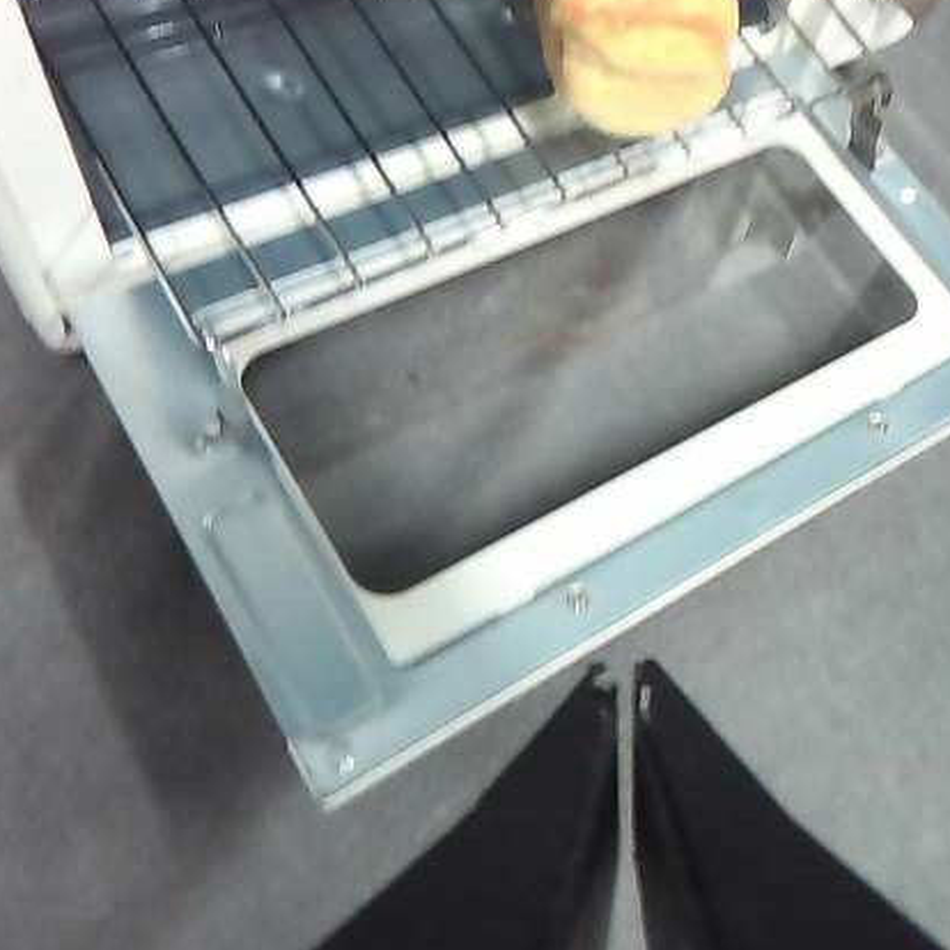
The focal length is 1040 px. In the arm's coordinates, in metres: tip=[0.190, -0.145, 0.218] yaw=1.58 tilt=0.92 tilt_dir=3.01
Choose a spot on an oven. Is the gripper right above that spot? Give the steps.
Oven: pixel (469, 372)
Spot straight below the gripper: (507, 894)
Error right in the picture ~ -0.024 m
Error up in the picture ~ 0.171 m
Picture right, in the arm's axes = (cos(yaw), sin(yaw)) = (cos(1.58), sin(1.58)) = (-0.009, 1.000)
Picture up, in the arm's axes = (-sin(yaw), cos(yaw)) = (-1.000, -0.009)
Move = error right * picture right + error up * picture up = -0.024 * (-0.009, 1.000) + 0.171 * (-1.000, -0.009) = (-0.171, -0.026) m
Goal = tip + move = (0.190, -0.145) + (-0.171, -0.026) = (0.019, -0.171) m
Length of the move = sqrt((-0.171)**2 + (-0.026)**2) = 0.173 m
Lined up (within 0.02 m)? 0.173 >= 0.02, so no
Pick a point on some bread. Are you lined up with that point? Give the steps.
Bread: pixel (639, 17)
Spot straight below the gripper: (507, 894)
Error right in the picture ~ 0.016 m
Error up in the picture ~ 0.222 m
Picture right, in the arm's axes = (cos(yaw), sin(yaw)) = (cos(1.58), sin(1.58)) = (-0.009, 1.000)
Picture up, in the arm's axes = (-sin(yaw), cos(yaw)) = (-1.000, -0.009)
Move = error right * picture right + error up * picture up = 0.016 * (-0.009, 1.000) + 0.222 * (-1.000, -0.009) = (-0.222, 0.014) m
Goal = tip + move = (0.190, -0.145) + (-0.222, 0.014) = (-0.032, -0.131) m
Length of the move = sqrt((-0.222)**2 + 0.014**2) = 0.222 m
Lined up (within 0.02 m)? 0.222 >= 0.02, so no
